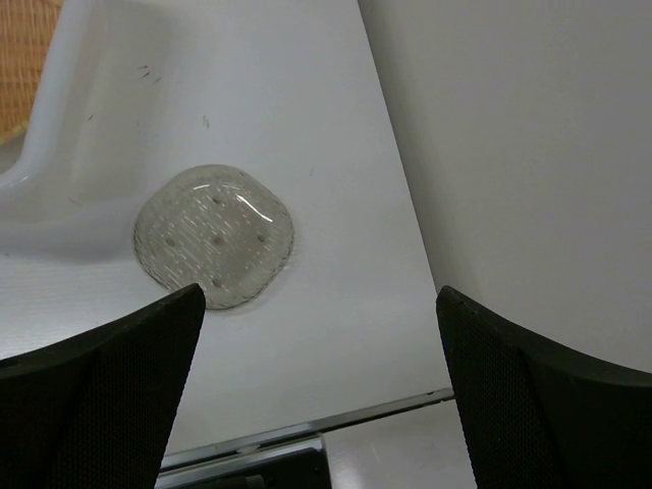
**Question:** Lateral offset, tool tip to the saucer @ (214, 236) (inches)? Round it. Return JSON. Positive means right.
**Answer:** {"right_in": -5}

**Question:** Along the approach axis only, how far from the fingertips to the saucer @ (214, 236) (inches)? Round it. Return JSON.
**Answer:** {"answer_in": 7}

